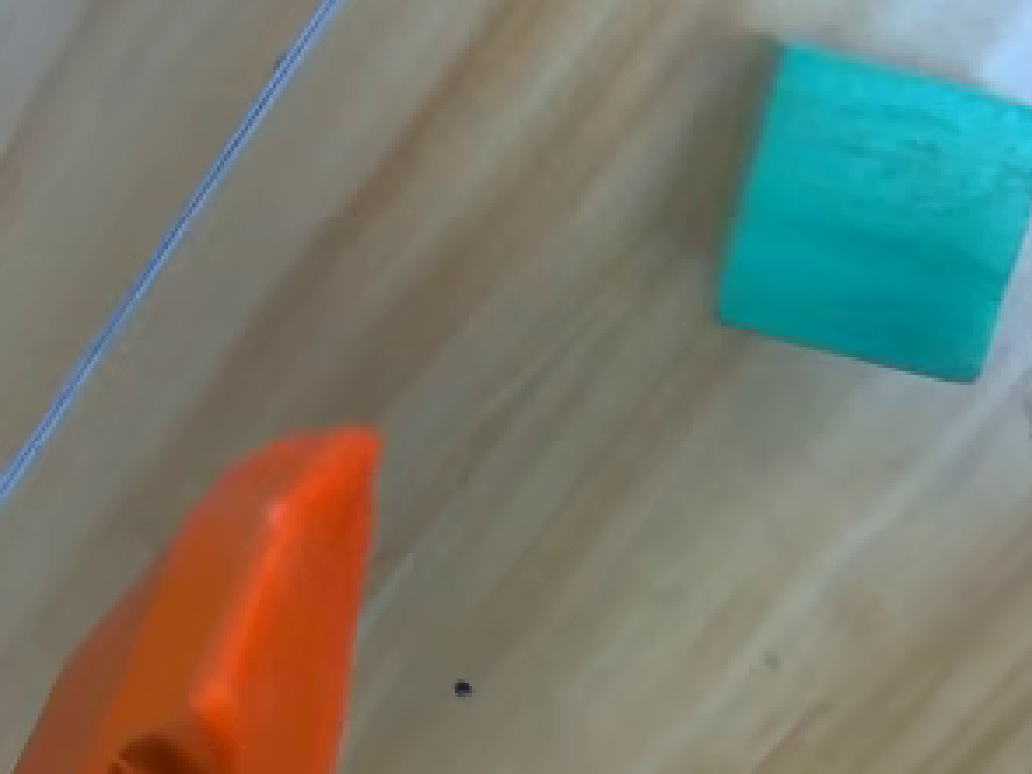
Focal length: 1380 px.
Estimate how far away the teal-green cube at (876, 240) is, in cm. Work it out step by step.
Actual size ≈ 4.0 cm
Opposite edges: (847, 353), (920, 79)
Size in pixels = √((920 - 847)² + (353 - 79)²) = 284 px
Distance = focal length · actual size / size in pixels = 1380 · 4.0 / 284 = 19.4 cm
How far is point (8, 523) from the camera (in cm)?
25.2
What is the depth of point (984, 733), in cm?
26.4
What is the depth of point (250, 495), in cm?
11.8
